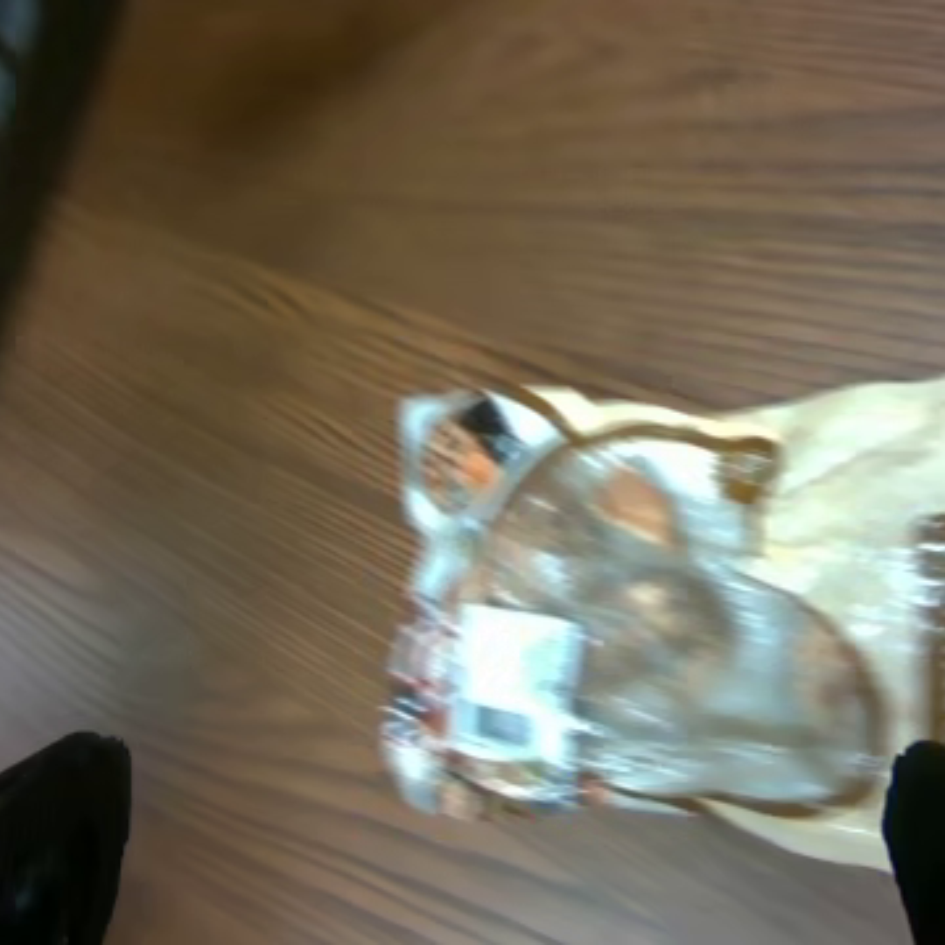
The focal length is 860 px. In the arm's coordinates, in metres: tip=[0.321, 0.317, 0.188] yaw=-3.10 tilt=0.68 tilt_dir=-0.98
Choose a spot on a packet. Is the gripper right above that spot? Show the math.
Packet: pixel (749, 594)
Going straight down, the gripper lands at: (750, 656)
Error right in the image ≈ 0.001 m
Error up in the image ≈ 0.020 m
Image right, in the arm's axes = (cos(yaw), sin(yaw)) = (cos(-3.10), sin(-3.10)) = (-0.999, -0.042)
Image up, in the arm's axes = (-sin(yaw), cos(yaw)) = (0.042, -0.999)
Move = error right × image right + error up × image up = 0.001 × (-0.999, -0.042) + 0.020 × (0.042, -0.999) = (0.000, -0.020) m
New position = tip + move = (0.321, 0.317) + (0.000, -0.020) = (0.321, 0.297) m
Length of the move = √(0.000² + (-0.020)²) = 0.02000 m
Lined up (within 0.02 m)? 0.02000 ≥ 0.02, so no
